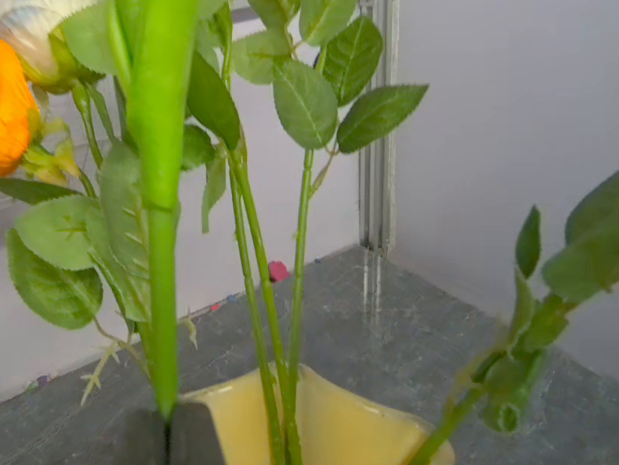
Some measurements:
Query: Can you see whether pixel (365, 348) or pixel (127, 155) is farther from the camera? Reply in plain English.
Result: Pixel (365, 348) is farther.
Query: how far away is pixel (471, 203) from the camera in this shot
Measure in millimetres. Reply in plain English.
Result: I'd estimate 745 millimeters.
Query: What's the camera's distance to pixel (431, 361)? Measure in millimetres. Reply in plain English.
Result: Roughly 656 millimeters from the viewpoint.
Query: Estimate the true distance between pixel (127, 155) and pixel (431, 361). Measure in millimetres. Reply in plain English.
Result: My estimate is 522 millimeters.
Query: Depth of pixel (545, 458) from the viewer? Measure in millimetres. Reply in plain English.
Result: Around 559 millimeters.
